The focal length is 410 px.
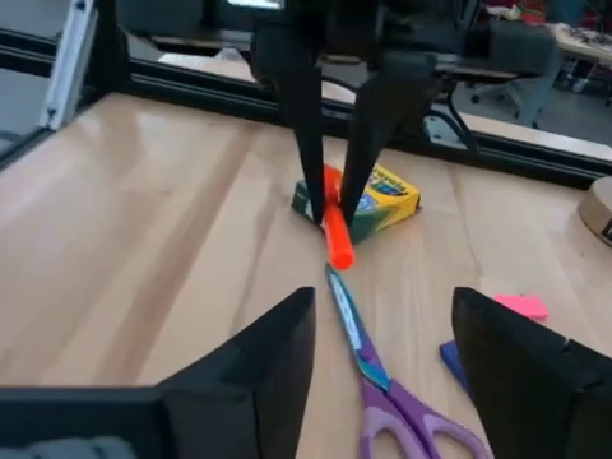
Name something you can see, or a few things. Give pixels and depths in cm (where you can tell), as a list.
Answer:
- purple-handled scissors (386, 388): 24.7 cm
- crayon box (364, 200)

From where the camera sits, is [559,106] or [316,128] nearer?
[316,128]

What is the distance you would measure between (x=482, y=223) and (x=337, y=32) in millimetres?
308

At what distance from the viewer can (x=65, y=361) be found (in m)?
0.24

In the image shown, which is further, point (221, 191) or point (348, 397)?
point (221, 191)

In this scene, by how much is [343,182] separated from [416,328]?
14.9cm

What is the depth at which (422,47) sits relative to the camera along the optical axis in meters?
0.18

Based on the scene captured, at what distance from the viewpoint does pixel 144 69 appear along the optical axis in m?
0.54

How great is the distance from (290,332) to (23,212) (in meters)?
0.34

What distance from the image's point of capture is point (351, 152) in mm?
194

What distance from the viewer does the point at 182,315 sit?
10.99 inches

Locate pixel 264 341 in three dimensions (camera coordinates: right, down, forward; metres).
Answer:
(-0.007, 0.020, 0.074)

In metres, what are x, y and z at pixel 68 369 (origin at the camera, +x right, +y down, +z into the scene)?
(-0.132, 0.078, 0.241)

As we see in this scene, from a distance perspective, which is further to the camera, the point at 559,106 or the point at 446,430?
the point at 559,106

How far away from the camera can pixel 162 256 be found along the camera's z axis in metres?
0.32

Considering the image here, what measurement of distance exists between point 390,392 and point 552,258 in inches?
9.83

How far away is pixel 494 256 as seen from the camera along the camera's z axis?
14.77 inches

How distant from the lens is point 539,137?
61.3cm
